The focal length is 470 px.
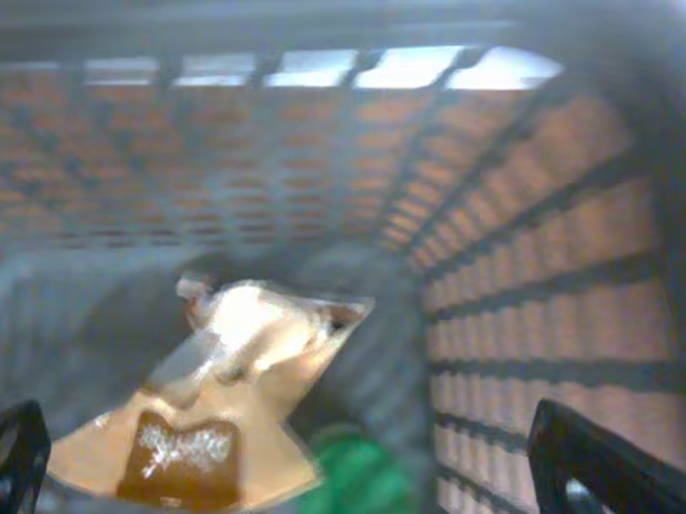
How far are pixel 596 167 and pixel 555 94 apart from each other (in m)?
0.030

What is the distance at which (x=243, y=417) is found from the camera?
26.4cm

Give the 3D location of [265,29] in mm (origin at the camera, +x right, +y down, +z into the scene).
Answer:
(-27, -79, 157)

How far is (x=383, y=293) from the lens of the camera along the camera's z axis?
1.216ft

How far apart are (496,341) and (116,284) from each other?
0.922 ft

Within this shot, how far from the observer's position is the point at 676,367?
0.509 feet

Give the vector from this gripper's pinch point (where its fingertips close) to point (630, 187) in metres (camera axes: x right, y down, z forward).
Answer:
(0.102, -0.057, 0.064)

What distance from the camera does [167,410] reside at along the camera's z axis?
0.824 ft

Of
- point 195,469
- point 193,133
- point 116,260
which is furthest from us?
point 116,260

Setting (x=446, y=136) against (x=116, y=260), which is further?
(x=116, y=260)

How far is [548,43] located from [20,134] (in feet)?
0.712

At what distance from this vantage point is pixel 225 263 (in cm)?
36.7

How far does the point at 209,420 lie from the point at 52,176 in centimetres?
15.9

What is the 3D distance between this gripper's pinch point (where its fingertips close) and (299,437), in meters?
0.272

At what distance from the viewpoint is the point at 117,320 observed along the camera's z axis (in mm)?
351

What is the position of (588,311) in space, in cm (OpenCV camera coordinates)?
(9.3, 2.1, 18.7)

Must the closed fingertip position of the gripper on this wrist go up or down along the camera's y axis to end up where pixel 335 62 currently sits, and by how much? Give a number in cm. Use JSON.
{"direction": "up", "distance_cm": 10.8}

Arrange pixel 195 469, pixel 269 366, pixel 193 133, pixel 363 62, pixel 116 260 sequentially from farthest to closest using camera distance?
pixel 116 260, pixel 269 366, pixel 195 469, pixel 193 133, pixel 363 62

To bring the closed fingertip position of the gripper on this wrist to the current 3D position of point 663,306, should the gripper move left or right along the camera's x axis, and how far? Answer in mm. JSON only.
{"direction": "right", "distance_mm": 112}

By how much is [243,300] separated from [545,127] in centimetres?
21.6

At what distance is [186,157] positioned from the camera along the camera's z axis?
9.05 inches

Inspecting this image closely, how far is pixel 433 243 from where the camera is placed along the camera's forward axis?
311 mm

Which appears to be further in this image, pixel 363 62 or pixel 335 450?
pixel 335 450

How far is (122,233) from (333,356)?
7.19 inches

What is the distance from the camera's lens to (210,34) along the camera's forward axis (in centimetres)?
15.7

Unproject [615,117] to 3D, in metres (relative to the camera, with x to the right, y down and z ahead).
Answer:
(0.086, -0.044, 0.157)

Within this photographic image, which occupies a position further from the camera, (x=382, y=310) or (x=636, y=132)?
(x=382, y=310)
